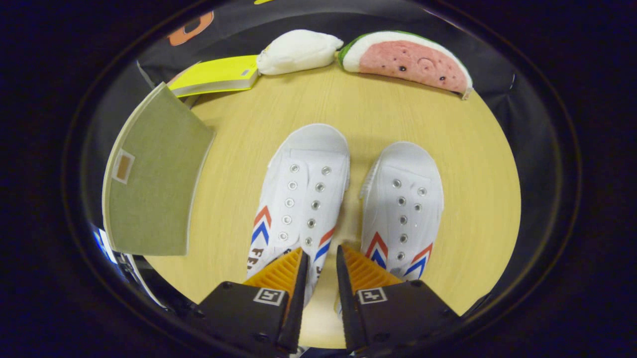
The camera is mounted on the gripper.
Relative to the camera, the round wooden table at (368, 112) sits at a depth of 22.6 cm.
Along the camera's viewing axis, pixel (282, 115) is 23.6 cm out.
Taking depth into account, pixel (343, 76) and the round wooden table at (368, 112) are 14.6 cm apart.
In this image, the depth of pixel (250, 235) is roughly 17.2 cm.
